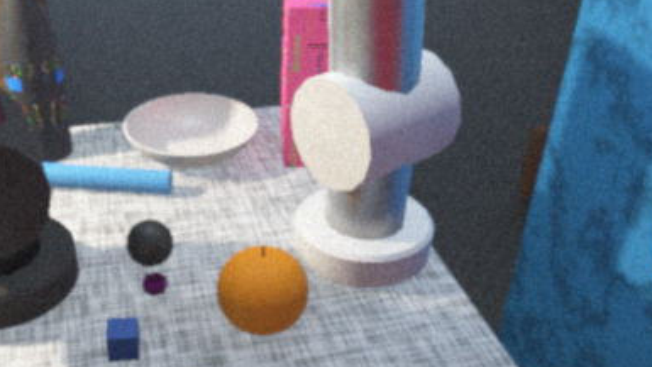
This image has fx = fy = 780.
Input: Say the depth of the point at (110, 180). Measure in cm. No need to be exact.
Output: about 77 centimetres
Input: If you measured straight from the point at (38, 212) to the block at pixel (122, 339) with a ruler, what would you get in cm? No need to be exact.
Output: about 12 centimetres
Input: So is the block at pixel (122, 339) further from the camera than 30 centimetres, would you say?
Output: yep
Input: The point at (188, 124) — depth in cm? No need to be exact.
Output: about 90 centimetres
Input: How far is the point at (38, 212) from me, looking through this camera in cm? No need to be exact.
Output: about 57 centimetres
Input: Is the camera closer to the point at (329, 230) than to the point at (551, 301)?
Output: yep
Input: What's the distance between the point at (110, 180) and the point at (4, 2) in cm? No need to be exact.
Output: about 20 centimetres
